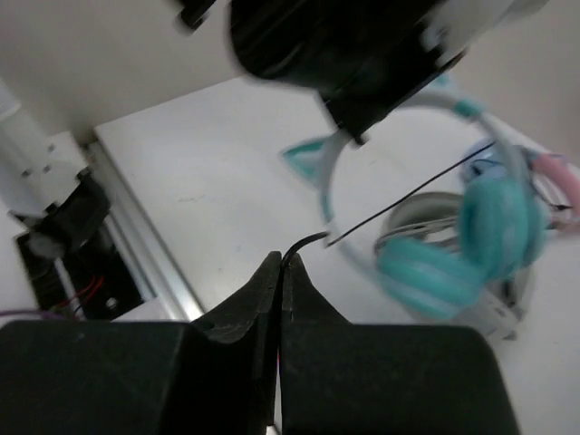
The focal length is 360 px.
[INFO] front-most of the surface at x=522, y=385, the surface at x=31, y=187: surface at x=31, y=187
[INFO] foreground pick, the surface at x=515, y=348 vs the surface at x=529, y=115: surface at x=515, y=348
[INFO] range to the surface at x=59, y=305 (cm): 44.7
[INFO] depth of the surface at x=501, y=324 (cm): 38.5
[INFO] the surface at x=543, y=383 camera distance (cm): 42.1
